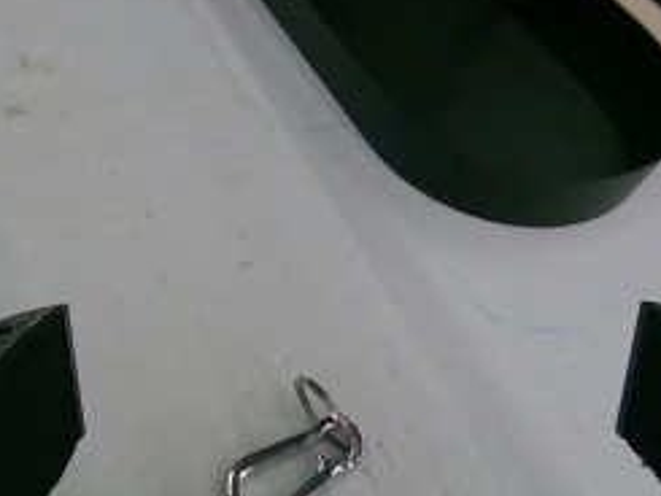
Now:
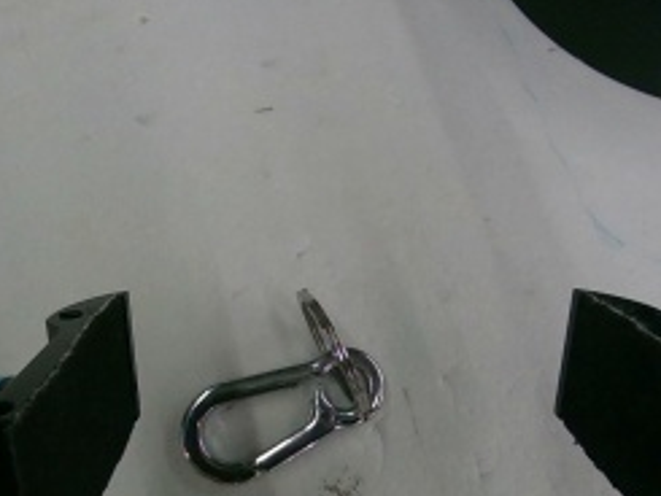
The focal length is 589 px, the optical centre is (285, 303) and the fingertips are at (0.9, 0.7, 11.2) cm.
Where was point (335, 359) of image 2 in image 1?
[331, 421]
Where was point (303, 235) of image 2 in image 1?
[287, 345]
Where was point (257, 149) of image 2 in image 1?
[244, 292]
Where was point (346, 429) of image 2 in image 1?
[342, 475]
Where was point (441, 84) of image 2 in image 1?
[361, 234]
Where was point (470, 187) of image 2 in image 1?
[395, 297]
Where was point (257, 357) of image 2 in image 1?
[270, 433]
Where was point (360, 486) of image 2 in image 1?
out of view
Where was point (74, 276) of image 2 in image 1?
[126, 396]
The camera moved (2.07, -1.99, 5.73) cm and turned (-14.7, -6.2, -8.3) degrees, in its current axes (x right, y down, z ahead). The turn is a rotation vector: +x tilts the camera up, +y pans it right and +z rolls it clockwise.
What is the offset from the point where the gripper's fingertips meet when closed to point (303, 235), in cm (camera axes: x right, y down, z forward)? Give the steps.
In image 1: (287, 345)
Lens distortion: small
With the camera's turn undone = (287, 345) rotated by (14.7, 6.2, 8.3) degrees = (357, 197)
Shift in x = 357 − 303 = 54 px
Pixels from centre = 357 − 285 = 72 px
Depth = (focal length × move right − pixels from centre × move ahead) / shift = (589 × 2.07 − 72 × 5.73) / 54 = (1219.23 − 412.56) / 54 = 806.67 / 54 = 14.9 cm
Right of the camera = (x − centre x) × depth / focal length = (303 − 285) × 14.9 / 589 = 0.5 cm
Down from the camera = (y − centre y) × depth / focal length = (235 − 303) × 14.9 / 589 = -1.7 cm
From the fingertips = (right, down, depth) − fingertips = (0.5, -1.7, 14.9) − (0.9, 0.7, 11.2) = (-0.4, -2.4, 3.7) cm
Between the fingers? no
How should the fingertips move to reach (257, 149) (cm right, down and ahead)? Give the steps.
In image 1: (244, 292)
Lens distortion: small
With the camera's turn undone = (244, 292) rotated by (14.7, 6.2, 8.3) degrees = (321, 136)
Shift in x = 321 − 257 = 64 px
Pixels from centre = 321 − 285 = 36 px
Depth = (focal length × move right − pixels from centre × move ahead) / shift = (589 × 2.07 − 36 × 5.73) / 64 = (1219.23 − 206.28) / 64 = 1012.95 / 64 = 15.8 cm
Right of the camera = (x − centre x) × depth / focal length = (257 − 285) × 15.8 / 589 = -0.8 cm
Down from the camera = (y − centre y) × depth / focal length = (149 − 303) × 15.8 / 589 = -4.1 cm
From the fingertips = (right, down, depth) − fingertips = (-0.8, -4.1, 15.8) − (0.9, 0.7, 11.2) = (-1.7, -4.8, 4.6) cm
Between the fingers? no
